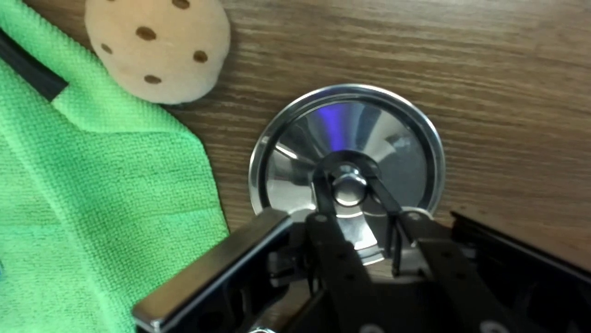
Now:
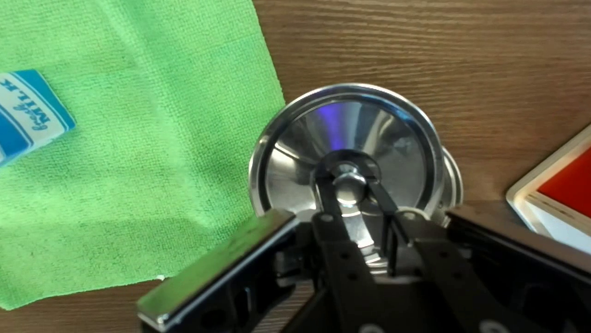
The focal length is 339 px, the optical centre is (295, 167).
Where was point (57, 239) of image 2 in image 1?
out of view
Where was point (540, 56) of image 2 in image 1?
hidden
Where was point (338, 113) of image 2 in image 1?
moved
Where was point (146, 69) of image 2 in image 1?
[72, 240]
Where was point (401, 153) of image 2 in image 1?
moved
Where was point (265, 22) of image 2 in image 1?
[221, 191]
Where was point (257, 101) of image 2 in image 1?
hidden
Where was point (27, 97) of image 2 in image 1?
out of view
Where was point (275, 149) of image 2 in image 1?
moved
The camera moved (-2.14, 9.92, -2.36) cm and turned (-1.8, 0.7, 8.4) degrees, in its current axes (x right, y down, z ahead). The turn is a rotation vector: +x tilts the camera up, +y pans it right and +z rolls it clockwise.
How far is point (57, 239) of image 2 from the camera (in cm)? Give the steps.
Match in image 1: out of view, so can't triangulate
Depth: about 23.8 cm
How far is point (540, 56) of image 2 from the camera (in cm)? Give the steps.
Match in image 1: hidden, so can't triangulate
Depth: about 21.7 cm
